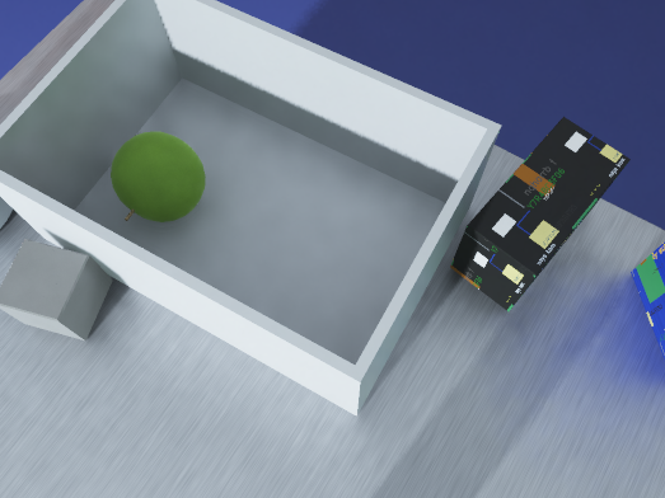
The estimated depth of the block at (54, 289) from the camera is 456mm.
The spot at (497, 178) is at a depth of 546mm.
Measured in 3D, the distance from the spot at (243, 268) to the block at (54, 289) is 142mm.
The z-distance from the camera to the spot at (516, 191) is 451mm.
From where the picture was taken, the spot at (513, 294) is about 468mm away.
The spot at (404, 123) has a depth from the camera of 469mm.
